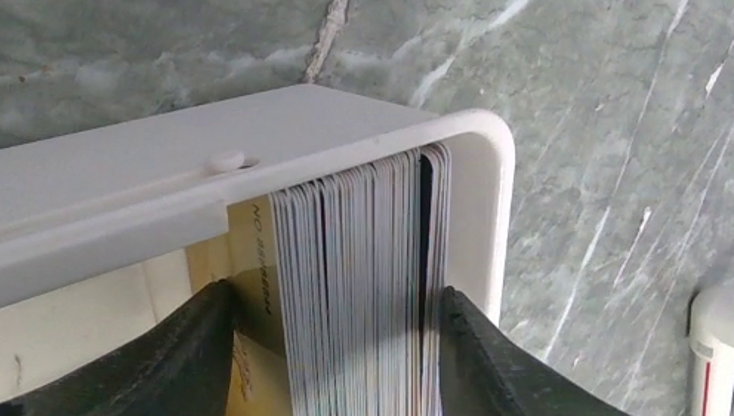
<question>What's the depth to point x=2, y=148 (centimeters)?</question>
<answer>13.6</answer>
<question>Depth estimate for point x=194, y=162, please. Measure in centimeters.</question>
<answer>12.0</answer>
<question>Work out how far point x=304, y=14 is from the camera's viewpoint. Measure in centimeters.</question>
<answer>16.8</answer>
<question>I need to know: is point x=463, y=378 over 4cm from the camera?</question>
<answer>yes</answer>
